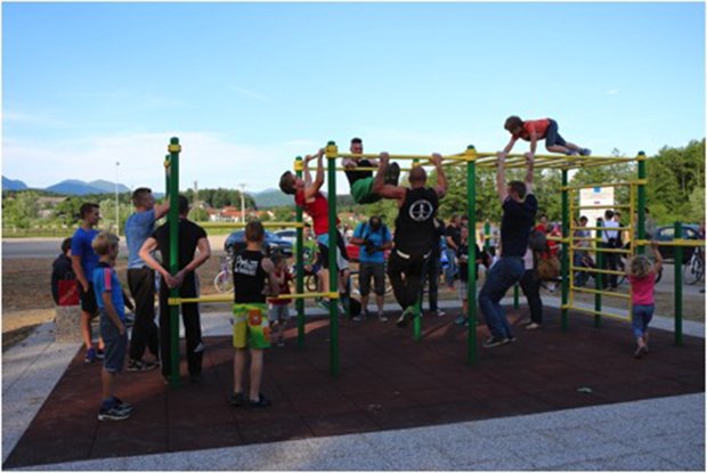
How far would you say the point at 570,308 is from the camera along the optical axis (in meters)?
8.49

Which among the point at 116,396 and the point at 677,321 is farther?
the point at 677,321

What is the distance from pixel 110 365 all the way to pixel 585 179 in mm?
43649

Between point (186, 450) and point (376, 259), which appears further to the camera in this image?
point (376, 259)

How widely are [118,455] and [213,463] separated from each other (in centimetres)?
66

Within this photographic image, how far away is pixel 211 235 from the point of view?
6700 cm

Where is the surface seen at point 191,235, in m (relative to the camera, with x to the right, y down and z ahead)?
(-1.50, -0.01, 5.85)

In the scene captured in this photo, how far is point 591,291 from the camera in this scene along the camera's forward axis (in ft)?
27.8

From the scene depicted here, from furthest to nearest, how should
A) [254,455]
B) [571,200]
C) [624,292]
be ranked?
[624,292], [571,200], [254,455]

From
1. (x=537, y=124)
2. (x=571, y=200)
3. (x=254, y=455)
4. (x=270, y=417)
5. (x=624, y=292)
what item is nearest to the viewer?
(x=254, y=455)

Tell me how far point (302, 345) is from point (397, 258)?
1.89m

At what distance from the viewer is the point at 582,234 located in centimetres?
1678

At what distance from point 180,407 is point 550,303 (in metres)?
7.88

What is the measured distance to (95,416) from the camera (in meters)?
4.82

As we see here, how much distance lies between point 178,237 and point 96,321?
13.4 ft

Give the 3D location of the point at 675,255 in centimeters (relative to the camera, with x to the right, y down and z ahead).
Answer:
(366, 22, 721)

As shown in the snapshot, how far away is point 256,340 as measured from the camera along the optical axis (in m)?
5.07

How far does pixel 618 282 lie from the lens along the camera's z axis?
15.0 m

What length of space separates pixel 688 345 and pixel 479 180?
35.2m

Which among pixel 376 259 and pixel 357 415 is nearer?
pixel 357 415

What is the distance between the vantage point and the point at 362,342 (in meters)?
7.85

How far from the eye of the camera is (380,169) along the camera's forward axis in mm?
6062

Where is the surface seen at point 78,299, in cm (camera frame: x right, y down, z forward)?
(-339, 77, 781)
